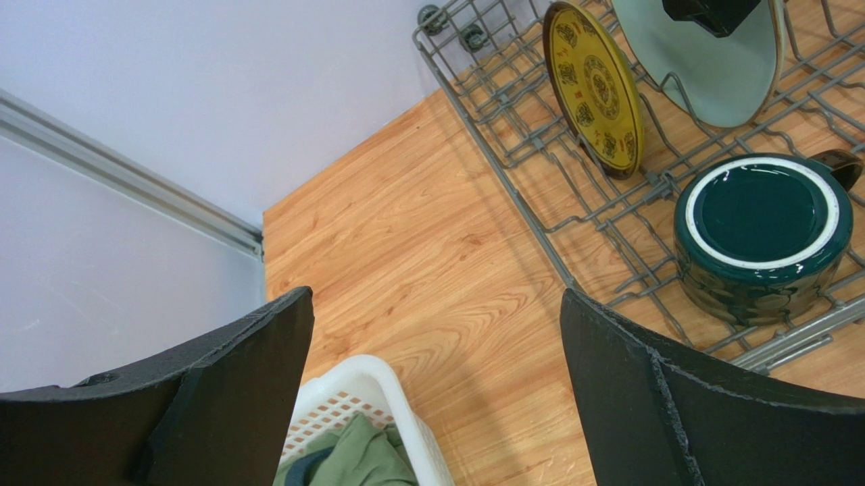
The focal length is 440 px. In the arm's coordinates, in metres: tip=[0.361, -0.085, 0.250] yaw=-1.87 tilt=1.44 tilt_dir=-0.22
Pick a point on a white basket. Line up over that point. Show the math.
White basket: at (359, 387)
Going straight down, the gripper lands at: (600, 414)
Error right in the image: about -0.153 m
Error up in the image: about 0.019 m
Image right, in the arm's axes = (cos(yaw), sin(yaw)) = (cos(-1.87), sin(-1.87)) = (-0.295, -0.956)
Image up, in the arm's axes = (-sin(yaw), cos(yaw)) = (0.956, -0.295)
Move = error right * image right + error up * image up = -0.153 * (-0.295, -0.956) + 0.019 * (0.956, -0.295) = (0.063, 0.141) m
New position = tip + move = (0.361, -0.085) + (0.063, 0.141) = (0.424, 0.056) m
Length of the move = sqrt(0.063^2 + 0.141^2) = 0.154 m
Lined up before moving (within 0.02 m)? 0.154 >= 0.02, so no
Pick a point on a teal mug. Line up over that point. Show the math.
Teal mug: at (764, 210)
Going straight down, the gripper lands at: (600, 414)
Error right in the image: about 0.126 m
Error up in the image: about 0.082 m
Image right, in the arm's axes = (cos(yaw), sin(yaw)) = (cos(-1.87), sin(-1.87)) = (-0.295, -0.956)
Image up, in the arm's axes = (-sin(yaw), cos(yaw)) = (0.956, -0.295)
Move = error right * image right + error up * image up = 0.126 * (-0.295, -0.956) + 0.082 * (0.956, -0.295) = (0.041, -0.145) m
New position = tip + move = (0.361, -0.085) + (0.041, -0.145) = (0.402, -0.230) m
Length of the move = sqrt(0.041^2 + (-0.145)^2) = 0.151 m
Lined up before moving (within 0.02 m)? 0.151 >= 0.02, so no
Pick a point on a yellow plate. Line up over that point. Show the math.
Yellow plate: at (586, 65)
Going straight down, the gripper lands at: (600, 414)
Error right in the image: about 0.058 m, after correcting for the viewing angle (in raw pixels, the point is left of the landing spot)
Error up in the image: about 0.246 m
Image right, in the arm's axes = (cos(yaw), sin(yaw)) = (cos(-1.87), sin(-1.87)) = (-0.295, -0.956)
Image up, in the arm's axes = (-sin(yaw), cos(yaw)) = (0.956, -0.295)
Move = error right * image right + error up * image up = 0.058 * (-0.295, -0.956) + 0.246 * (0.956, -0.295) = (0.218, -0.128) m
New position = tip + move = (0.361, -0.085) + (0.218, -0.128) = (0.579, -0.213) m
Length of the move = sqrt(0.218^2 + (-0.128)^2) = 0.253 m
Lined up before moving (within 0.02 m)? 0.253 >= 0.02, so no
